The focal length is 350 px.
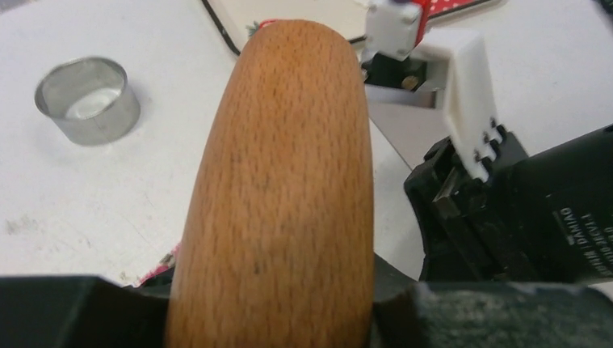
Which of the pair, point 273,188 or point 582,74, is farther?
point 582,74

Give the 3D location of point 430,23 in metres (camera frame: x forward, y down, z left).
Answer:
(0.387, -0.168, -0.139)

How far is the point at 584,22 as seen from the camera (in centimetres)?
40.3

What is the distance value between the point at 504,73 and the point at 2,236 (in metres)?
0.458

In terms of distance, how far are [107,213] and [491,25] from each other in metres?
0.431

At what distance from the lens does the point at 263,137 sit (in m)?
0.067

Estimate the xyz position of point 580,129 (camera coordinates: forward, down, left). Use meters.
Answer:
(0.319, -0.042, -0.254)

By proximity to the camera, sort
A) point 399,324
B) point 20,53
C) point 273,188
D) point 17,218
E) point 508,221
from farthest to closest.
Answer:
point 20,53 → point 17,218 → point 508,221 → point 273,188 → point 399,324

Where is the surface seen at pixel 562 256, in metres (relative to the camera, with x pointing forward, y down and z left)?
(0.129, 0.031, -0.096)

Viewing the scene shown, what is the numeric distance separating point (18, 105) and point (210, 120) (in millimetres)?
174

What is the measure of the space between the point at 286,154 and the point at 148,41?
362mm

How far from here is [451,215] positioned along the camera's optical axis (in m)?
0.139

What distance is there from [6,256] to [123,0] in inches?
11.71

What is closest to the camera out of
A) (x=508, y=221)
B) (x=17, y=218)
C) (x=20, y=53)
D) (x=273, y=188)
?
(x=273, y=188)

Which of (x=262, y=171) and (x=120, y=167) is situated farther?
(x=120, y=167)

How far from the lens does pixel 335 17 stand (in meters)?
0.386

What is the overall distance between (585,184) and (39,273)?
311 mm

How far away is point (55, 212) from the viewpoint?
0.854 ft

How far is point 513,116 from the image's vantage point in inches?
12.74

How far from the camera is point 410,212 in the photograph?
26.9 cm

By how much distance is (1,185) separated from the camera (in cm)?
27.0

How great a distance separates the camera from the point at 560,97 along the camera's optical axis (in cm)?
33.9

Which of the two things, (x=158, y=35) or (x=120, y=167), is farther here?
(x=158, y=35)
